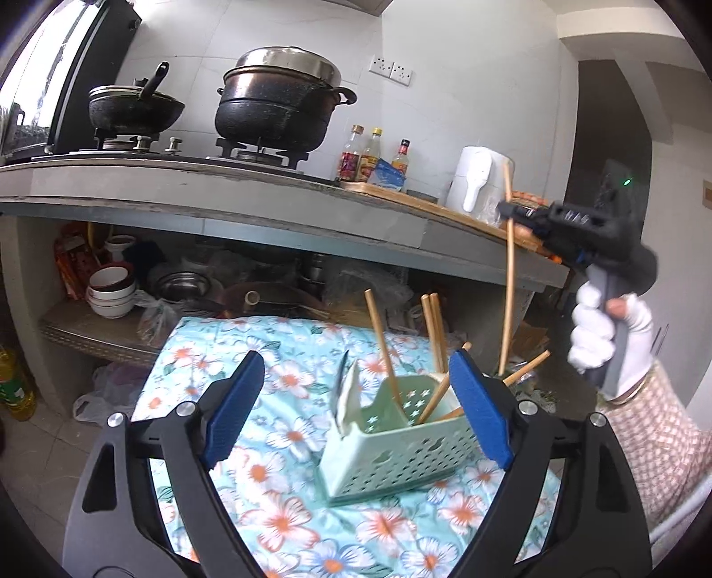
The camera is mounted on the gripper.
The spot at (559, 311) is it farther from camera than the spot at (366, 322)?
yes
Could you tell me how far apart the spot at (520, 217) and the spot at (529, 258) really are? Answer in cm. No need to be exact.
45
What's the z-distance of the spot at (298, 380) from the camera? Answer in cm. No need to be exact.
38
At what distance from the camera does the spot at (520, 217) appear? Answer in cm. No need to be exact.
25
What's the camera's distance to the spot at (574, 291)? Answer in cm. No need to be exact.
354
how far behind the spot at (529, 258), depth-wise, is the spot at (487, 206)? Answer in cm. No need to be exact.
19
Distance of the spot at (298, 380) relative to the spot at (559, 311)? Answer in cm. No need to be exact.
482
